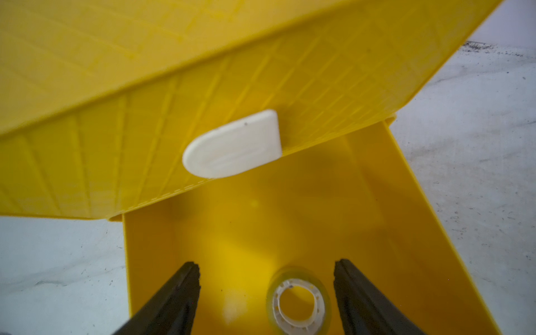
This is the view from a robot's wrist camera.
Need depth of the matt yellow plastic drawer at (265, 220) from the camera.
[A] 5.5 centimeters
[B] 16.7 centimeters
[C] 11.5 centimeters
[D] 7.9 centimeters
B

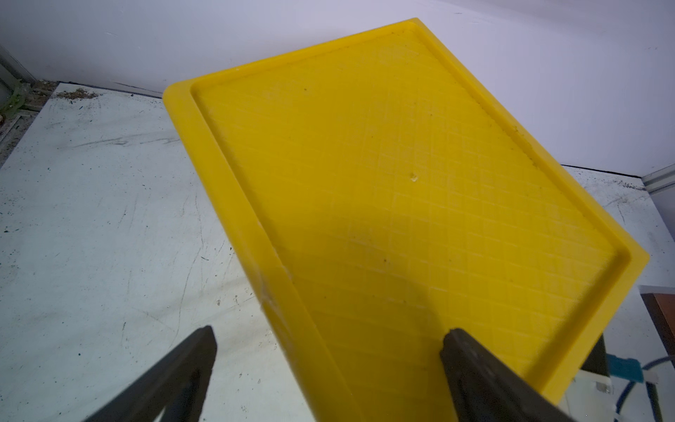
Need depth of the matt yellow plastic drawer at (406, 222) from the camera.
[A] 5.8 centimeters
[B] 1.5 centimeters
[C] 2.9 centimeters
[D] 11.5 centimeters
D

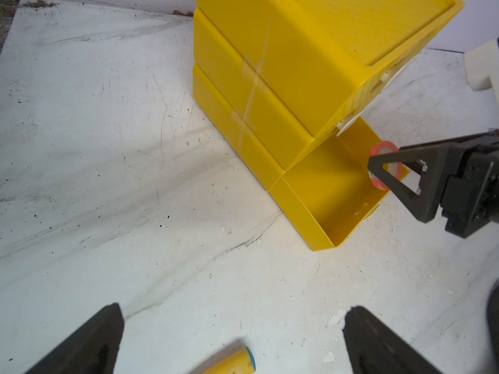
Need depth of the matt yellow plastic drawer at (325, 40) from the camera.
[A] 11.2 centimeters
[B] 17.5 centimeters
B

